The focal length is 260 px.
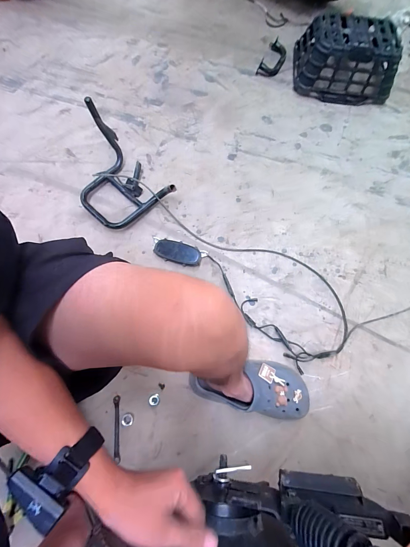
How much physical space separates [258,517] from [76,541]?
34.0 centimetres

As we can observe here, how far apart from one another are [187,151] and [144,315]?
69.9 centimetres

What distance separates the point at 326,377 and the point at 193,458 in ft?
1.202

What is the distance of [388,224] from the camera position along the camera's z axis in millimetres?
749

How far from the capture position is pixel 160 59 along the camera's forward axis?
86.0 cm

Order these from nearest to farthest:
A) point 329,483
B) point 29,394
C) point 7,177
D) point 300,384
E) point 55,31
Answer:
point 29,394 → point 329,483 → point 300,384 → point 7,177 → point 55,31

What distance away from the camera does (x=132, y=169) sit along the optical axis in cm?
77.0

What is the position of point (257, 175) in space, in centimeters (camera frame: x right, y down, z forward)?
(15.8, -29.5, 78.7)

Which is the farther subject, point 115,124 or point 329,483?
point 115,124

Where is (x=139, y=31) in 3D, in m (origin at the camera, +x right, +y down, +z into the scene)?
(-0.217, -0.807, 0.869)

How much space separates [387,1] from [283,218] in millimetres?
1080

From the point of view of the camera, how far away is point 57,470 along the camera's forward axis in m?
0.271

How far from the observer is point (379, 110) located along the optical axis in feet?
2.838

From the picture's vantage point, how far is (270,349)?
0.657m

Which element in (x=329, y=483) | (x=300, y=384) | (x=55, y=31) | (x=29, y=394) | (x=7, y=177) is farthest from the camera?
(x=55, y=31)

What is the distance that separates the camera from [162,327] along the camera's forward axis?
23.2 cm

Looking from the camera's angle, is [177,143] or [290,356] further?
[177,143]

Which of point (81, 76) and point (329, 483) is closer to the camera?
point (329, 483)

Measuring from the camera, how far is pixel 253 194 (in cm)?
77.3

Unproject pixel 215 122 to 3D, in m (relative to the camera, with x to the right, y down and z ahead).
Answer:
(0.033, -0.480, 0.830)

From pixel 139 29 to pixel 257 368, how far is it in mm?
1126

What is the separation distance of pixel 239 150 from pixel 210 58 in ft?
1.178

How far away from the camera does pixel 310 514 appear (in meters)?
0.308
